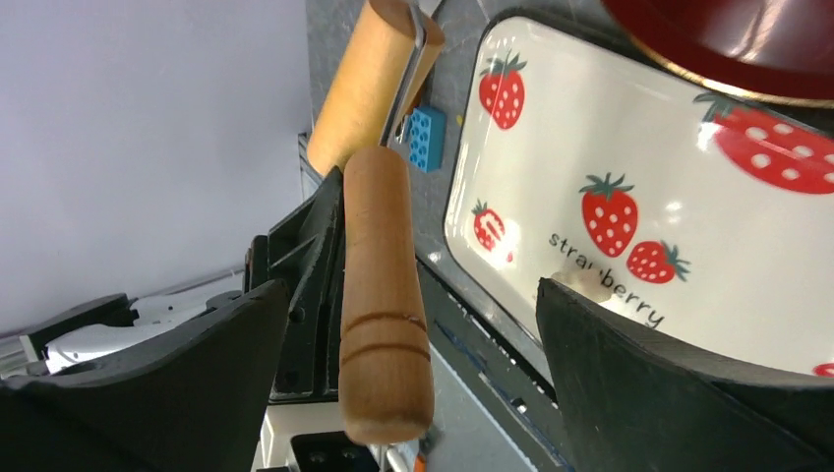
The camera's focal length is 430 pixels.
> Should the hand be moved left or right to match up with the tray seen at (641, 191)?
Right
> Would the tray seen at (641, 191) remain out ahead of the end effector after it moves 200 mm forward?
No
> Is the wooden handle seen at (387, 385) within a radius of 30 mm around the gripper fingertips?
No
